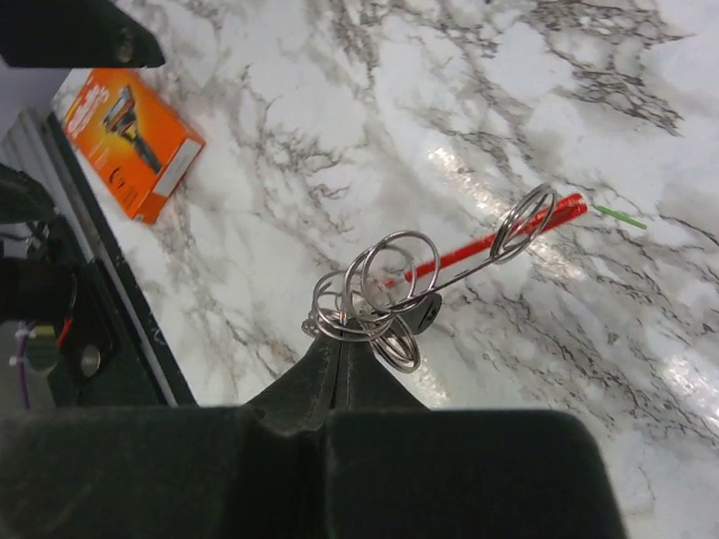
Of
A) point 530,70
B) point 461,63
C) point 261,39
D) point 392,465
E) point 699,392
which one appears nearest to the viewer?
point 392,465

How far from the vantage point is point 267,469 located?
1.82 inches

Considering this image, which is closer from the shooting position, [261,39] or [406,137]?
[406,137]

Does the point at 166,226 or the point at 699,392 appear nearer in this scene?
the point at 699,392

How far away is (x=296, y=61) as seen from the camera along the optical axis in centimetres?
37.5

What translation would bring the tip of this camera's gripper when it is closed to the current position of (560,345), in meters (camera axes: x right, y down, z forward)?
(0.120, 0.023, 0.103)

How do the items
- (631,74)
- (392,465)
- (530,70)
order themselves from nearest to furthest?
(392,465) → (631,74) → (530,70)

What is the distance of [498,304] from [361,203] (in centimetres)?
12.3

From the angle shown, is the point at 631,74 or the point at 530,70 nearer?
the point at 631,74

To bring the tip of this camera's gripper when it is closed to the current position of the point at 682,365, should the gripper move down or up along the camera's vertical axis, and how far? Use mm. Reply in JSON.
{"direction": "down", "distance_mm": 29}

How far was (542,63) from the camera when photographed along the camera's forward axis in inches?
10.99

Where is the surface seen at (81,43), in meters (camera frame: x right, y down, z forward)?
(-0.116, -0.095, 0.180)

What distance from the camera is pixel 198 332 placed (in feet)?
1.25

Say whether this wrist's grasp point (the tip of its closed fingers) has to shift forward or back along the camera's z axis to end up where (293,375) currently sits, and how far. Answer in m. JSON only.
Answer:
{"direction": "back", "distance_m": 0.054}

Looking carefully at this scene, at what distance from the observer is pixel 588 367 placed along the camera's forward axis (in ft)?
0.80

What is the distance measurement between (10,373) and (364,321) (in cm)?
55.2

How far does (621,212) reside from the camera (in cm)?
24.7

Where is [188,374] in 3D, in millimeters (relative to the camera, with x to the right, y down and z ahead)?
(-151, 89, 380)

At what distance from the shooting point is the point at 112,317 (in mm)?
439

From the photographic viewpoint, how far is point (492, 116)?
289 millimetres

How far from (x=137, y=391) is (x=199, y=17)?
0.37m

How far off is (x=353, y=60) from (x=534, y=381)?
0.889 feet

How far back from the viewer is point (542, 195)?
0.27m

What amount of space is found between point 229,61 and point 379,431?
45.2 centimetres

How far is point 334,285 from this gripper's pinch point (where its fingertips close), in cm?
17.8

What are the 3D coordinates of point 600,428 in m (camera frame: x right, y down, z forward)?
(0.129, 0.085, 0.237)

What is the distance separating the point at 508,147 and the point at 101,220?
1.383 ft
